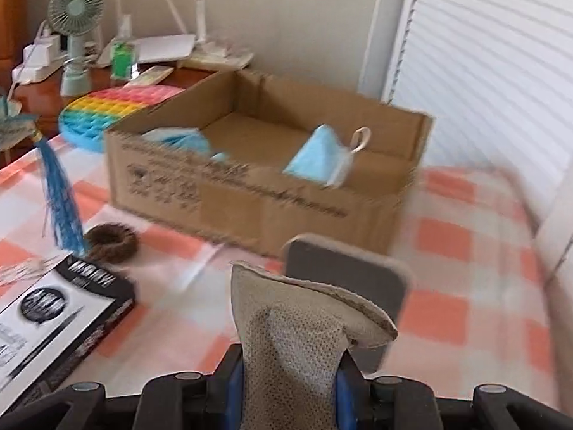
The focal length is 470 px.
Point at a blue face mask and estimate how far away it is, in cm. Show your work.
Position in the image: (321, 161)
Endpoints: (308, 139), (351, 166)
Apparent size = √((351 − 308)² + (166 − 139)²) = 51 px
Real size ≈ 4.8 cm
Depth = focal length × real size / apparent size = 470 × 4.8 / 51 = 44.2 cm
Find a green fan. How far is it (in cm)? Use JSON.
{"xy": [75, 6], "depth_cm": 69.9}
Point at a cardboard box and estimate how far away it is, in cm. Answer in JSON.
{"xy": [258, 118], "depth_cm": 59.0}
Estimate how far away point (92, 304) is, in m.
0.30
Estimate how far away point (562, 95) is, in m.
0.47
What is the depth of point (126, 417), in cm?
8.6
